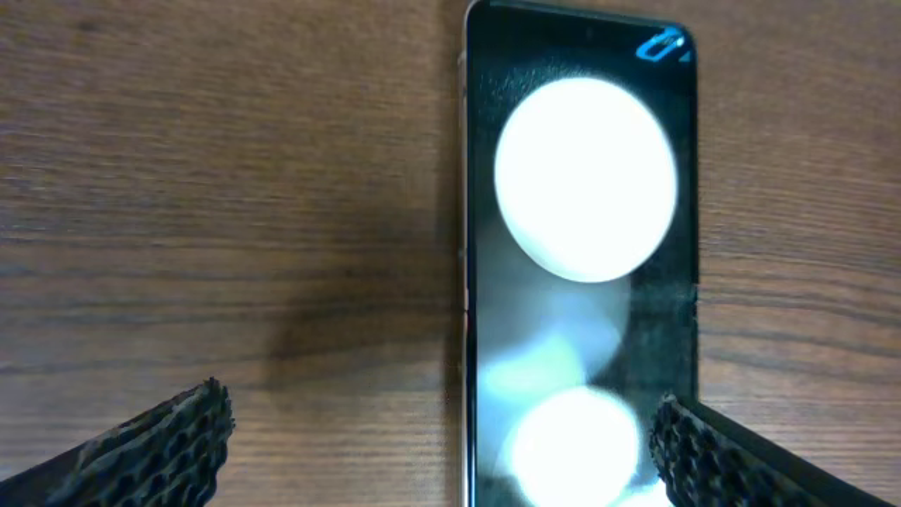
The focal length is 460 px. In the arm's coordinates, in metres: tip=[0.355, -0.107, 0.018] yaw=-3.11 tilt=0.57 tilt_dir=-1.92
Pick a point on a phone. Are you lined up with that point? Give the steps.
Phone: pixel (580, 76)
Where the gripper would land: (423, 388)
Offset right in the picture ≈ 0.041 m
Offset up in the picture ≈ 0.086 m
Picture right, in the arm's axes = (cos(yaw), sin(yaw)) = (cos(-3.11), sin(-3.11)) = (-1.000, -0.032)
Picture up, in the arm's axes = (-sin(yaw), cos(yaw)) = (0.032, -1.000)
Move = offset right · picture right + offset up · picture up = 0.041 · (-1.000, -0.032) + 0.086 · (0.032, -1.000) = (-0.038, -0.087) m
Goal = tip + move = (0.355, -0.107) + (-0.038, -0.087) = (0.317, -0.194) m
Length of the move = √((-0.038)² + (-0.087)²) = 0.095 m
Lined up (within 0.02 m)? 0.095 ≥ 0.02, so no
